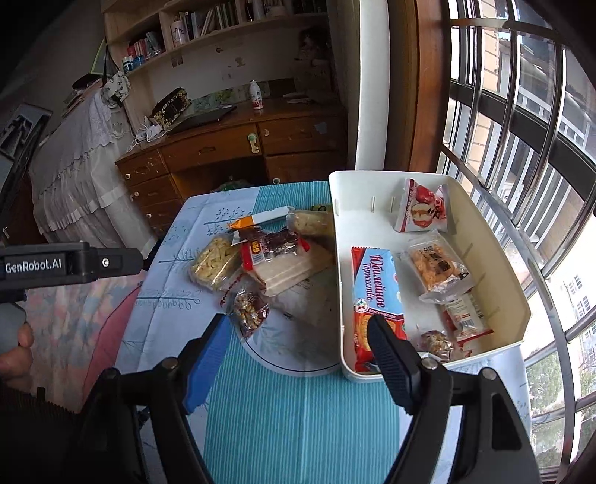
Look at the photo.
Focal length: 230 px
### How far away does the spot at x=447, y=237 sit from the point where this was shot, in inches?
It's about 13.7in away.

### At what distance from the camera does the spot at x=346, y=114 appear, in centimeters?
It's roughly 71.9cm from the lens.

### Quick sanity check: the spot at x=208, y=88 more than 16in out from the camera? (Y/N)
Y

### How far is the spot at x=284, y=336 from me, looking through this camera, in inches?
The depth is 11.0in.

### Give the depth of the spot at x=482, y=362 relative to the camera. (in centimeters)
20.9cm, roughly.

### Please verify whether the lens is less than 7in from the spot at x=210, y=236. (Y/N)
N

